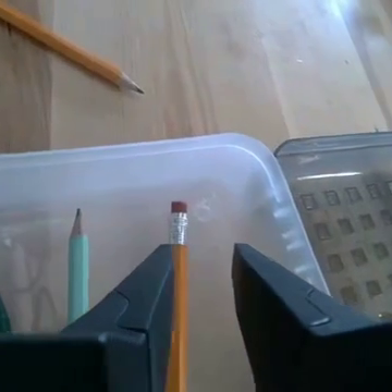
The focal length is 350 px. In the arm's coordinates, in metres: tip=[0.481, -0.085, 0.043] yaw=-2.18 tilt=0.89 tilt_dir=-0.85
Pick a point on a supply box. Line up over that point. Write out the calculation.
Supply box: pixel (33, 207)
Spot straight below the gripper: (165, 289)
Gap right in the picture ≈ -0.057 m
Gap up in the picture ≈ 0.027 m
Picture right, in the arm's axes = (cos(yaw), sin(yaw)) = (cos(-2.18), sin(-2.18)) = (-0.572, -0.820)
Picture up, in the arm's axes = (-sin(yaw), cos(yaw)) = (0.820, -0.572)
Move = gap right × picture right + gap up × picture up = -0.057 × (-0.572, -0.820) + 0.027 × (0.820, -0.572) = (0.055, 0.031) m
New position = tip + move = (0.481, -0.085) + (0.055, 0.031) = (0.536, -0.054) m
Distance to move = √(0.055² + 0.031²) = 0.063 m
Lined up before the move (within 0.02 m)? 0.063 ≥ 0.02, so no
